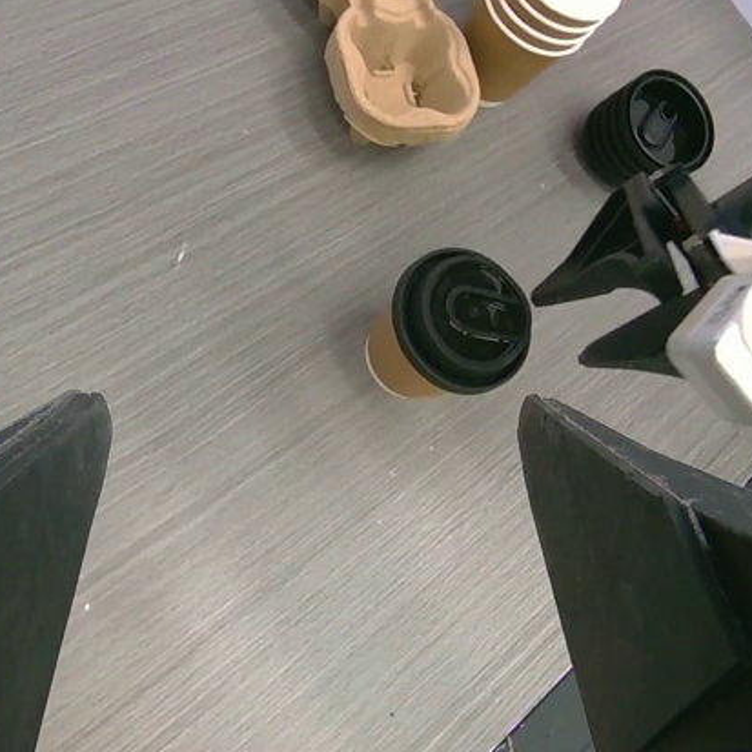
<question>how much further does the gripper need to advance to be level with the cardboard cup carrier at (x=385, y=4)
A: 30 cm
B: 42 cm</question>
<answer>B</answer>
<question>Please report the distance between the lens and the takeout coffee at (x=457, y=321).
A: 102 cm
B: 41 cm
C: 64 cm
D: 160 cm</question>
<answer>B</answer>
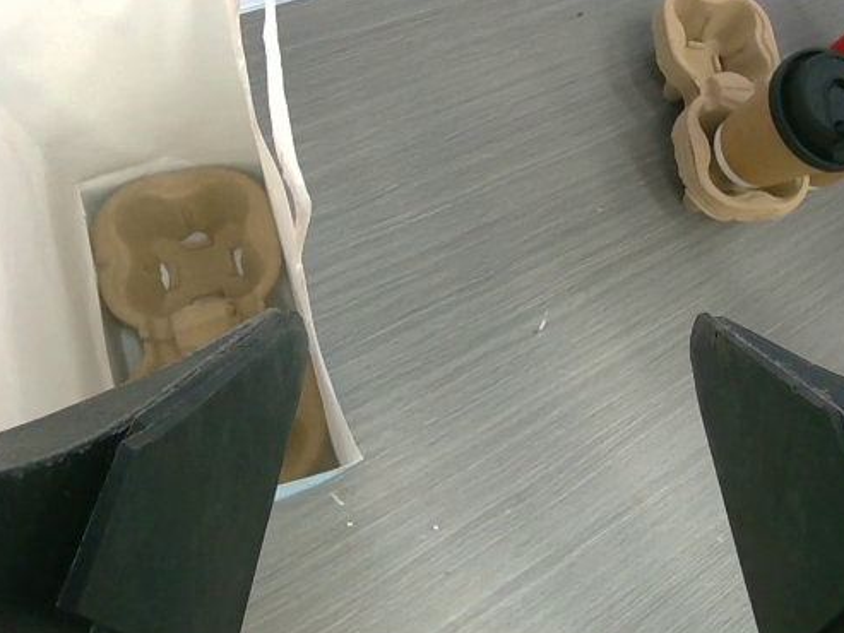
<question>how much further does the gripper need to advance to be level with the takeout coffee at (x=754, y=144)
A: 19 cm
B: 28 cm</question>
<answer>B</answer>
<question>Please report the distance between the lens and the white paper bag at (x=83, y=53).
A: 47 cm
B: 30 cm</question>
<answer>B</answer>
